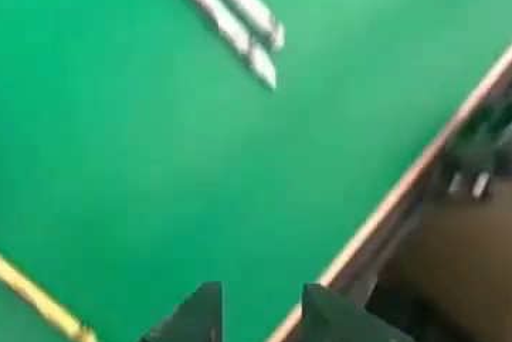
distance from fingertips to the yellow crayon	17.0cm
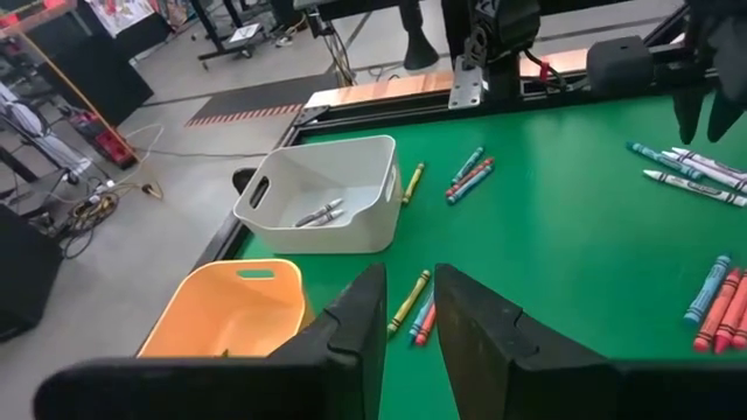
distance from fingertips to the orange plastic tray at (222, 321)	38.9cm
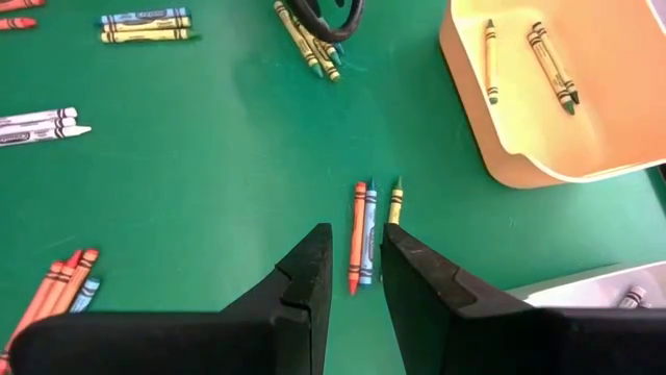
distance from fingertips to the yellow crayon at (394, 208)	18.4cm
